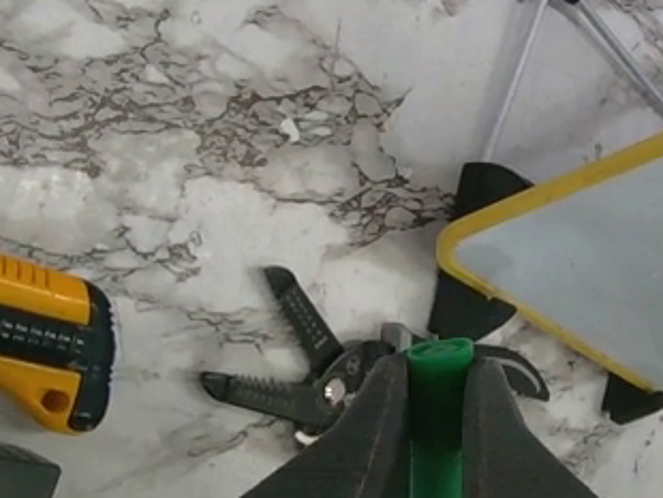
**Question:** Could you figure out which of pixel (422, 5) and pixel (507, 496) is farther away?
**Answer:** pixel (422, 5)

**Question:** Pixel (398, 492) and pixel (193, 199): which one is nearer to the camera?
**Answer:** pixel (398, 492)

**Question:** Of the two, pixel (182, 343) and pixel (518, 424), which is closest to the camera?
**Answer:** pixel (518, 424)

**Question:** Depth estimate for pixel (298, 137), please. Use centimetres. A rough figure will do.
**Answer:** 29

